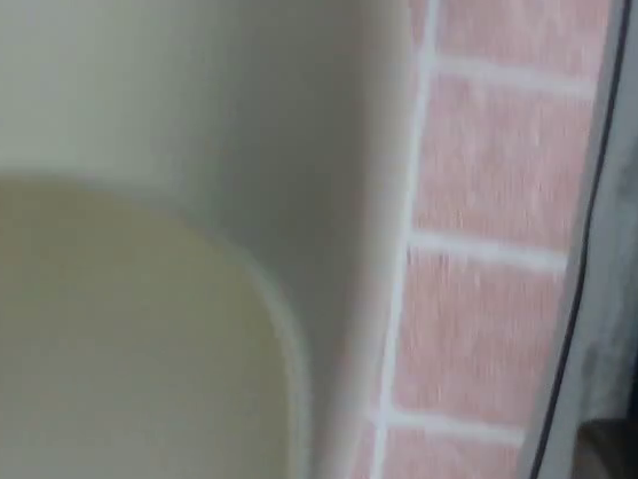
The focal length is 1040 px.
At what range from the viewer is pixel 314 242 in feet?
0.588

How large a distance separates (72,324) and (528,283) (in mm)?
109

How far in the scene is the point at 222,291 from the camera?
0.220 meters

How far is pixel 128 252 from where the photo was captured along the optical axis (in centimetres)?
21.9

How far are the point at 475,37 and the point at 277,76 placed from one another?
3.66 inches

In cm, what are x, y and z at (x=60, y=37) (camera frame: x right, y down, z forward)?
(-4.1, -3.2, 16.1)

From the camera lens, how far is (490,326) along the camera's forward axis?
253 mm

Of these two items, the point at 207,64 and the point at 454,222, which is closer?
the point at 207,64

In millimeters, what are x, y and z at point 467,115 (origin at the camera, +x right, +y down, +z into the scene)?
(36, -30, 255)

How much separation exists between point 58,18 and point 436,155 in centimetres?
11.5

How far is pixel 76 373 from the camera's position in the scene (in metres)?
0.216

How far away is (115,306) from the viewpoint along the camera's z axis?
218 mm

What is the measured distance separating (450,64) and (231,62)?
96mm

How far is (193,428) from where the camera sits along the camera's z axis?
0.219 metres

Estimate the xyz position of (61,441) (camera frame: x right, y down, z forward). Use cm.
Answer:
(-5.4, 4.3, 21.5)

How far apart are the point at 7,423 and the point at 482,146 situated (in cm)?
12.8

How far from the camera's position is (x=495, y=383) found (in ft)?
0.826

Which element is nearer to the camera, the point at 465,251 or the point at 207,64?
the point at 207,64

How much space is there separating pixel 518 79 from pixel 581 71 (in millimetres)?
16

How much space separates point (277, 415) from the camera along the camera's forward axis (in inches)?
7.56
